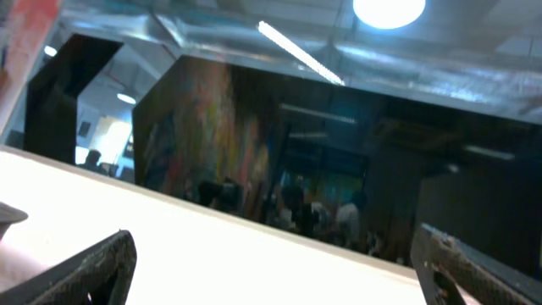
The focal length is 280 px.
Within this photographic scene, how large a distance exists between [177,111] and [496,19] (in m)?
0.868

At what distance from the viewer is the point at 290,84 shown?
29.90 inches

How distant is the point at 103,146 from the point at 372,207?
0.774 metres

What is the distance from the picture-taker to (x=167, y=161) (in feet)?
2.539

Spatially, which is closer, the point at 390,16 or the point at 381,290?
the point at 381,290

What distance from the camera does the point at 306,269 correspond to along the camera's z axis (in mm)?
637

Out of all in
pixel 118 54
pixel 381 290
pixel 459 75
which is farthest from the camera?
pixel 118 54

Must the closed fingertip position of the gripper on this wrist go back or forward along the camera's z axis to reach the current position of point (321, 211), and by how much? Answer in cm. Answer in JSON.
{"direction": "forward", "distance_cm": 59.3}

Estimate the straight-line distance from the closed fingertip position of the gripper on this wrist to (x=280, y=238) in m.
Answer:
0.595

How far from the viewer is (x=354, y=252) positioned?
0.659m

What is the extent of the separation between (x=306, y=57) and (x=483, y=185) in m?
0.539

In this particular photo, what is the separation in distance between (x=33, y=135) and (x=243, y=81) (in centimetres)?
68.9

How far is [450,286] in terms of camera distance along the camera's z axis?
72 millimetres

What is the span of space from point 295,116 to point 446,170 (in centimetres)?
39.2

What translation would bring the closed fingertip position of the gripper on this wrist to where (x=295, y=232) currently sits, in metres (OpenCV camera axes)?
(0.069, 0.169, 0.593)

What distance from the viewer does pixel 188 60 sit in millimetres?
820

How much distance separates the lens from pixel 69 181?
78.2cm

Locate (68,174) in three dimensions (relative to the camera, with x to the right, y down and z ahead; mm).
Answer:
(-580, 66, 787)

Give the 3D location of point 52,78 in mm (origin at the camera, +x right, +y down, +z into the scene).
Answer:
(-701, -236, 880)

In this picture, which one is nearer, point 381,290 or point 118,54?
point 381,290

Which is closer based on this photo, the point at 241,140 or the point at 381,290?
the point at 381,290

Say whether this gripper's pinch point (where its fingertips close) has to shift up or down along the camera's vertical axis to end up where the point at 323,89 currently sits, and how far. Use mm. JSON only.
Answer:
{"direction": "up", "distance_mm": 202}

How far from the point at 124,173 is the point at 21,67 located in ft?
1.619

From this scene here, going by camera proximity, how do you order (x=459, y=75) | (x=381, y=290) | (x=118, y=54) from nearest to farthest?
1. (x=381, y=290)
2. (x=459, y=75)
3. (x=118, y=54)

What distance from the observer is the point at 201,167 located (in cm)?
75.5

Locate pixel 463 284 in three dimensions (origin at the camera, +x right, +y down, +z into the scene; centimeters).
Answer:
(4.8, 3.3, 6.7)

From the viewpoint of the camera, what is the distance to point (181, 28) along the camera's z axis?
0.843m
